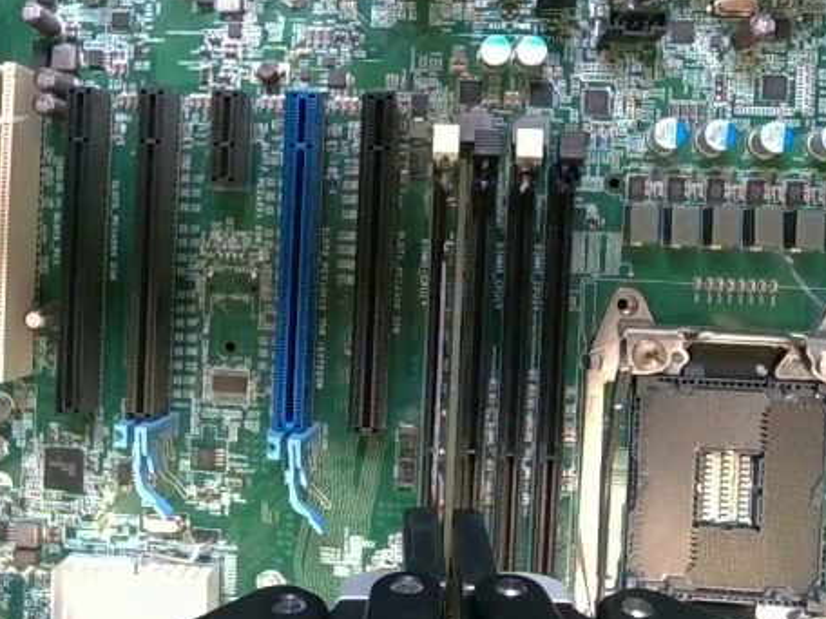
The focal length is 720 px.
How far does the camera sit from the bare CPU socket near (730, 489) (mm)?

187 mm

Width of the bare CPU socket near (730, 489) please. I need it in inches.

1.9 in

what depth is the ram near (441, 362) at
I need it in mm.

193 mm

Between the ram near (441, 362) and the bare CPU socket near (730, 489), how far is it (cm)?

8.3 cm

